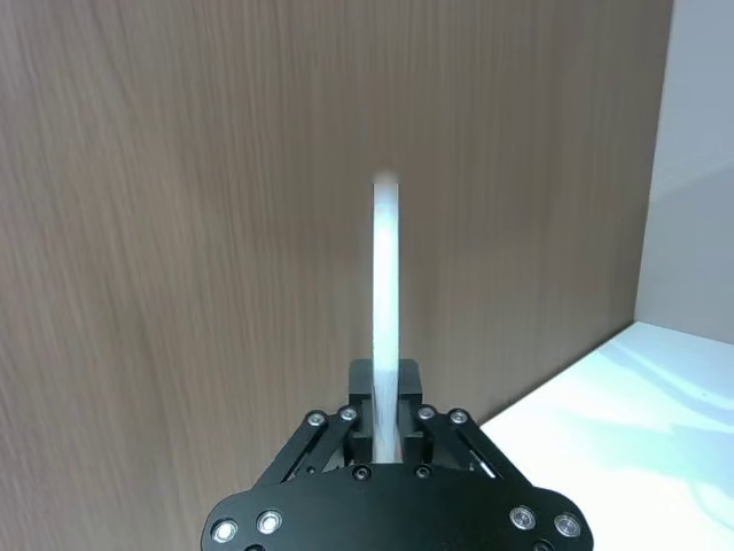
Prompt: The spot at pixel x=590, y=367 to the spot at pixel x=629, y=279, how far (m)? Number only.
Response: 0.172

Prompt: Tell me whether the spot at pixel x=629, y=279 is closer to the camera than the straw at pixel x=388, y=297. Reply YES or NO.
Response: NO.

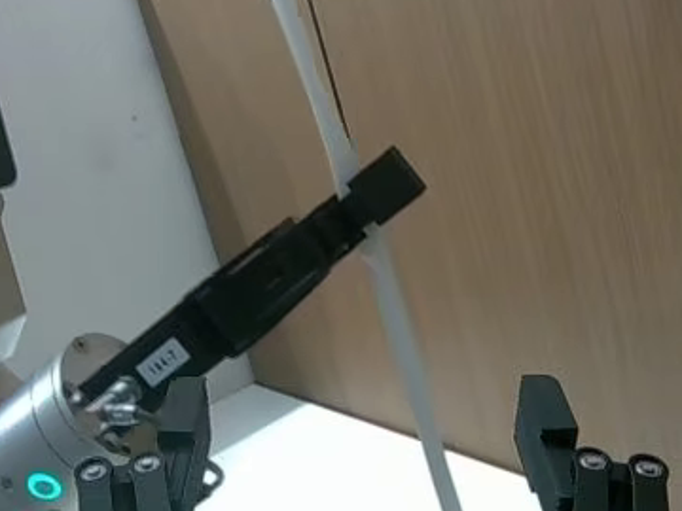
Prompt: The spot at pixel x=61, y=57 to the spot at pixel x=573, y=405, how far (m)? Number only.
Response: 0.641

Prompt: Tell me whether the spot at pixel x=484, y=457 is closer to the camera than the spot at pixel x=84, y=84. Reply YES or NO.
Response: YES.

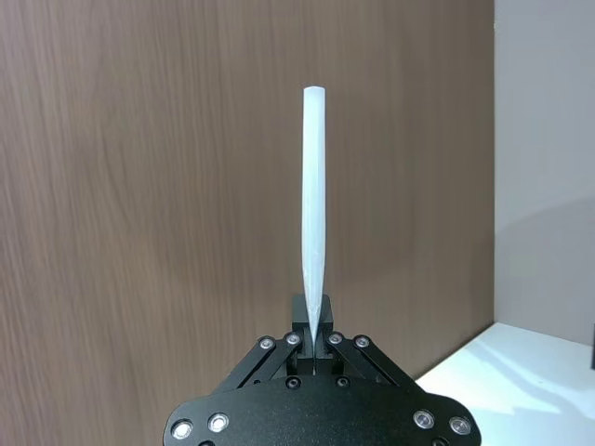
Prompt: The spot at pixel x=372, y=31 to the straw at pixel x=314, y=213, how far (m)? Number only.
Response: 0.385

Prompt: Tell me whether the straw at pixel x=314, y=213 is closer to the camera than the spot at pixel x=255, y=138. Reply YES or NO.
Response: YES.

